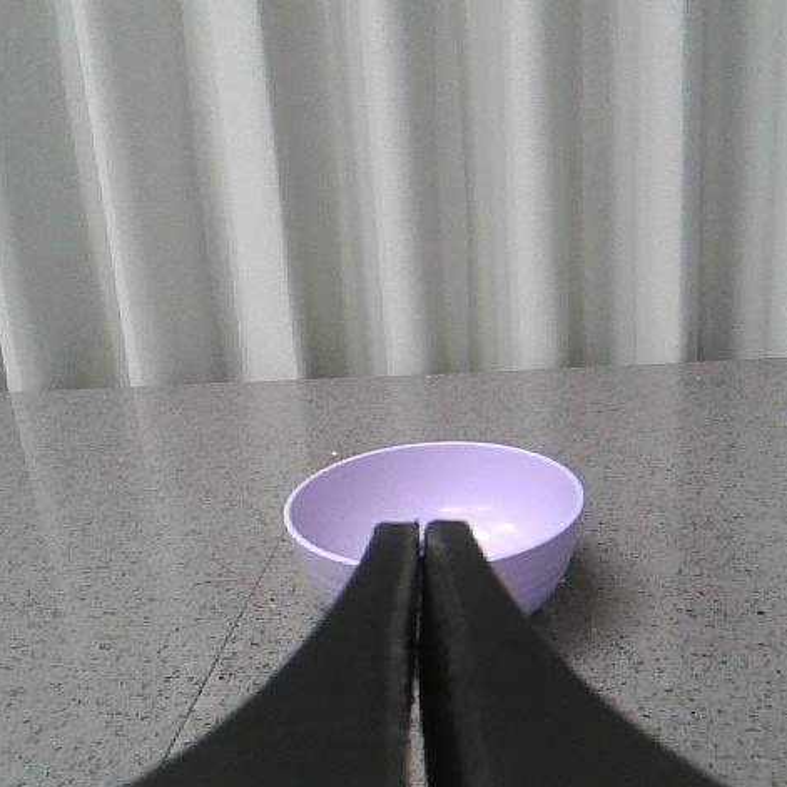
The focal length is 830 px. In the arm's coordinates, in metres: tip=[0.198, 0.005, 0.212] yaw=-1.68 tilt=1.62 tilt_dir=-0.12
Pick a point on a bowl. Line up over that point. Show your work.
Bowl: at (475, 503)
Spot straight below the gripper: below the image
Offset right in the image ≈ 0.021 m
Offset up in the image ≈ 0.278 m
Image right, in the arm's axes = (cos(yaw), sin(yaw)) = (cos(-1.68), sin(-1.68)) = (-0.109, -0.994)
Image up, in the arm's axes = (-sin(yaw), cos(yaw)) = (0.994, -0.109)
Move = offset right × image right + offset up × image up = 0.021 × (-0.109, -0.994) + 0.278 × (0.994, -0.109) = (0.274, -0.051) m
Goal = tip + move = (0.198, 0.005) + (0.274, -0.051) = (0.472, -0.046) m
Length of the move = √(0.274² + (-0.051)²) = 0.279 m
Lined up already (within 0.02 m)? 0.279 ≥ 0.02, so no
